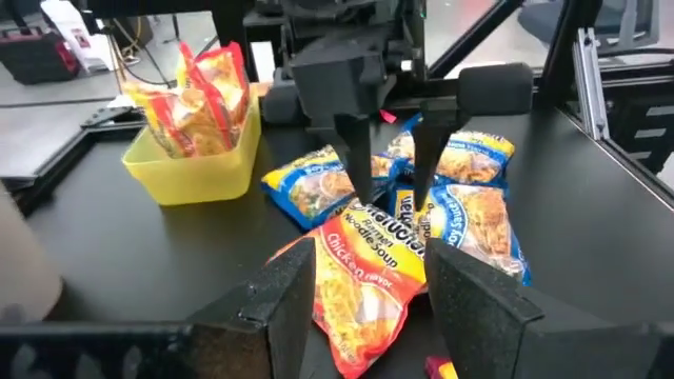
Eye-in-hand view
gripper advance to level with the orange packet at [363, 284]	5 inches
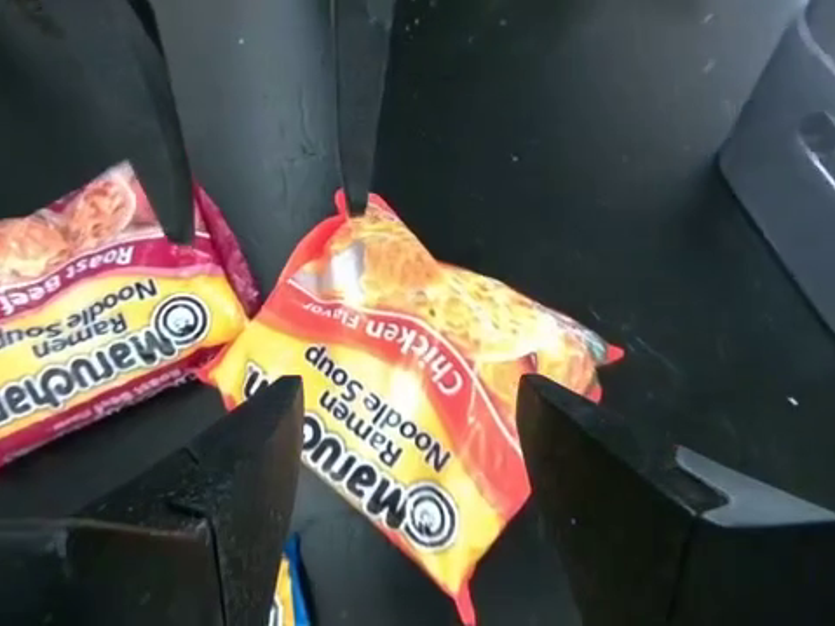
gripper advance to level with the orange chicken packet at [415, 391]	3 inches
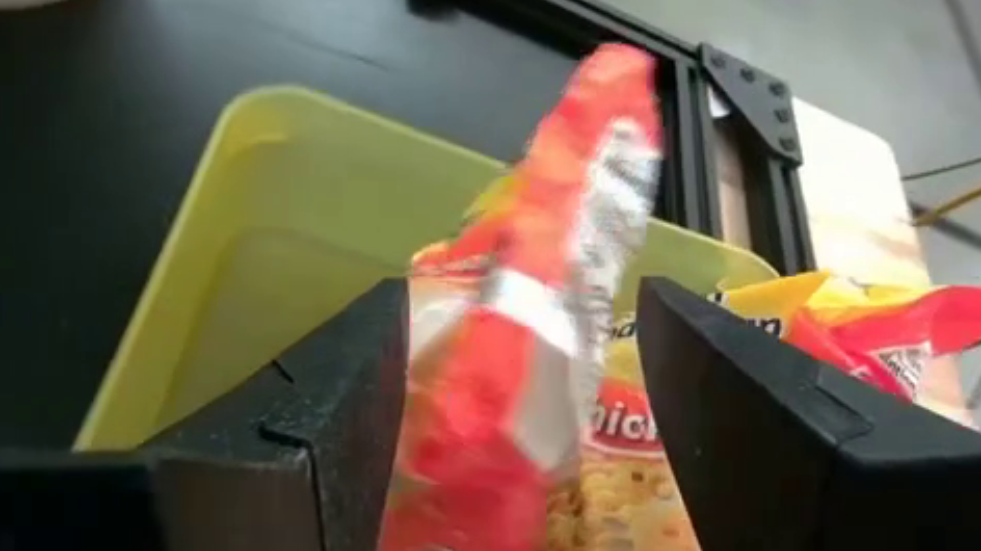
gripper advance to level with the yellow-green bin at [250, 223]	4 inches
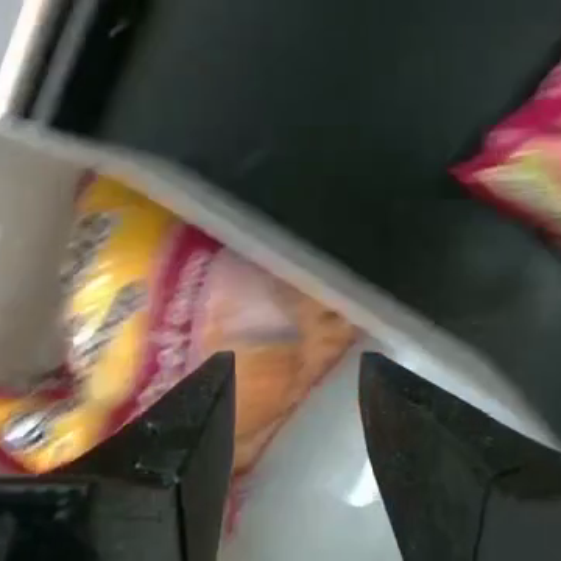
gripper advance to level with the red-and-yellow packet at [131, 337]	2 inches
